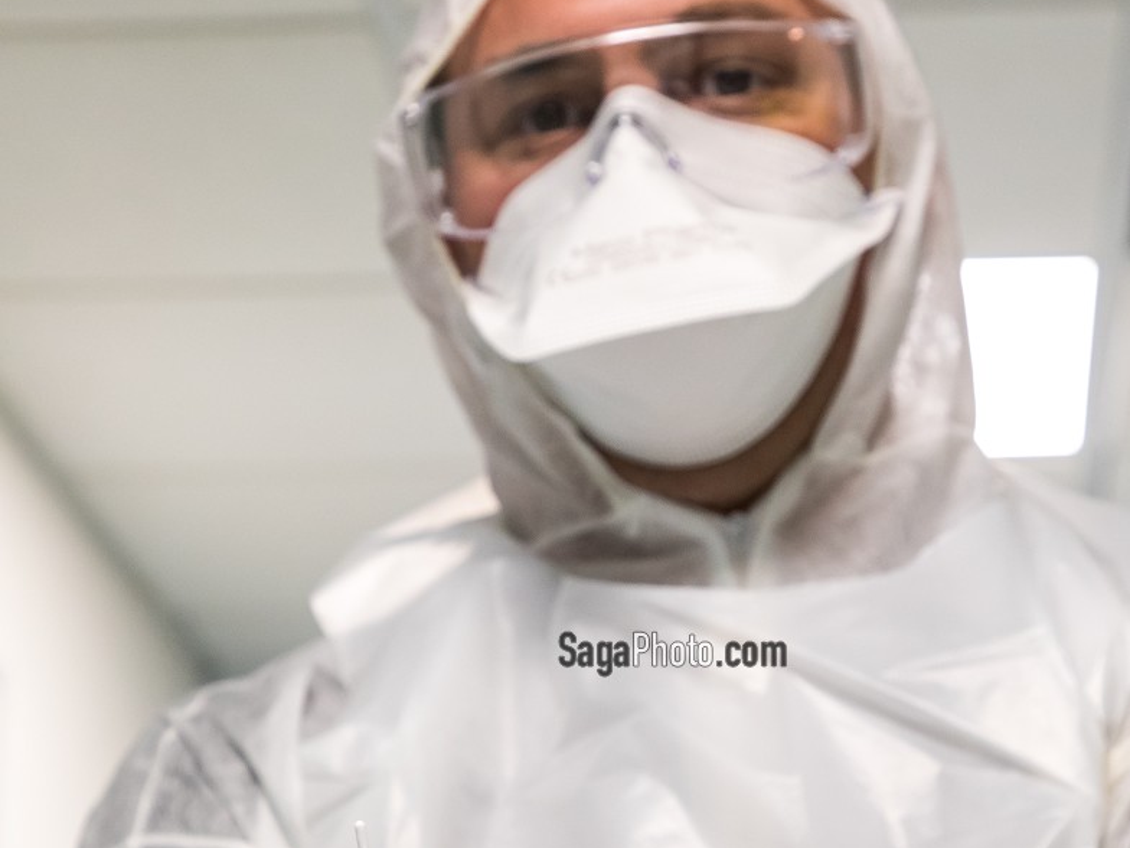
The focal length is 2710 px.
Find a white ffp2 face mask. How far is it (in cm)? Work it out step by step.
Location: (675, 276)
Endpoints: (493, 345), (897, 195)
Apparent span = sqrt((897 - 493)**2 + (345 - 195)**2) = 431 px
True span ~ 14.6 cm
Depth = focal length * true span / apparent span = 2710 * 14.6 / 431 = 91.8 cm
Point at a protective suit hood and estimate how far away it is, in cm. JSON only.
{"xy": [905, 299], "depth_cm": 95.5}
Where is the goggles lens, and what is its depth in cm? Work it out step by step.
Location: (585, 71)
Endpoints: (408, 147), (856, 54)
Apparent span = sqrt((856 - 408)**2 + (147 - 54)**2) = 458 px
True span ~ 16.4 cm
Depth = focal length * true span / apparent span = 2710 * 16.4 / 458 = 97.0 cm
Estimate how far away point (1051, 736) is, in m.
0.85
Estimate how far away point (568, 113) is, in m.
0.96
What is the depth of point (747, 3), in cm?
97.3
